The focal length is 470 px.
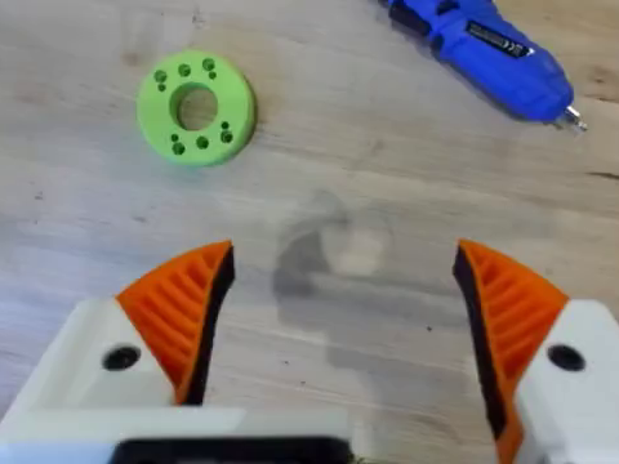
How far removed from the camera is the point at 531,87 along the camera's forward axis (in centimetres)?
33.4

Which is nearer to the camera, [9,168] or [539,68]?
[539,68]

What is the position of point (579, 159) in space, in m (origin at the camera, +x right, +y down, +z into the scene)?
(0.220, -0.059, 0.373)

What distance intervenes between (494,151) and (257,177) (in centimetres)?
19.5

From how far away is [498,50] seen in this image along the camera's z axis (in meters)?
0.333

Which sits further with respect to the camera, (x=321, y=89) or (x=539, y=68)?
(x=321, y=89)

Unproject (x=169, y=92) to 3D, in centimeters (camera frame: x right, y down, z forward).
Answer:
(-10.8, -10.9, 37.1)

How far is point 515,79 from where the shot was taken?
1.099 feet

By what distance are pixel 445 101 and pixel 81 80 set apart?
0.299 metres

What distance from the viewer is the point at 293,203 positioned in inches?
15.31

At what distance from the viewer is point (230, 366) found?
15.60 inches

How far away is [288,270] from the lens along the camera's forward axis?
391 millimetres

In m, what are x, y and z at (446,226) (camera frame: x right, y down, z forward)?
(0.113, -0.005, 0.382)

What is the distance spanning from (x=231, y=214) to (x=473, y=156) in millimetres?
204

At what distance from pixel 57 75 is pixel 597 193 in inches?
17.86

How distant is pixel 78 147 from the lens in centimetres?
39.8

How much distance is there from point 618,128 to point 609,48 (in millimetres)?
65

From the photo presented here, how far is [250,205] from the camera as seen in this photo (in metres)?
0.391

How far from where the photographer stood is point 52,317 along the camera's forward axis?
15.90 inches

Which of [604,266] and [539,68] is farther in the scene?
[604,266]

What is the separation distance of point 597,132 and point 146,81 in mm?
363
